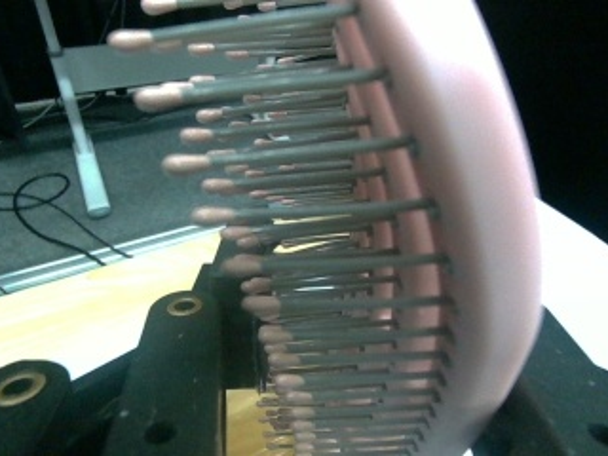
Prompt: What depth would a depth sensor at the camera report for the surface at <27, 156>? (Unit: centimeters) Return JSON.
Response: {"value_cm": 148.4}

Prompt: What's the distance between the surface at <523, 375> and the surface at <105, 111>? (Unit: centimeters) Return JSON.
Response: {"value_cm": 200.6}

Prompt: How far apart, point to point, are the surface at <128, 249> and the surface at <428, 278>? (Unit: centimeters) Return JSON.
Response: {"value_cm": 126.8}

